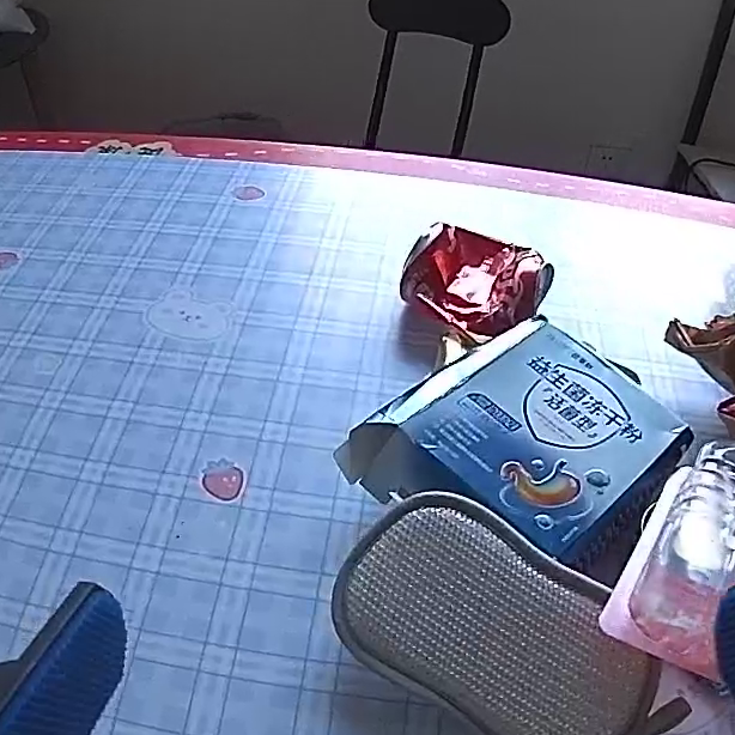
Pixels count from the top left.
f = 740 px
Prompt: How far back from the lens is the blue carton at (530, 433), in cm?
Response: Approx. 40.2 centimeters

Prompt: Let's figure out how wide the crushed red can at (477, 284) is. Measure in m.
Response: Approx. 0.097 meters

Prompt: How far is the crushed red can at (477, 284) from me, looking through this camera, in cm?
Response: Approx. 52.2 centimeters

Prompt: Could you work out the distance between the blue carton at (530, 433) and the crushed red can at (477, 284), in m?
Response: Approx. 0.157 meters

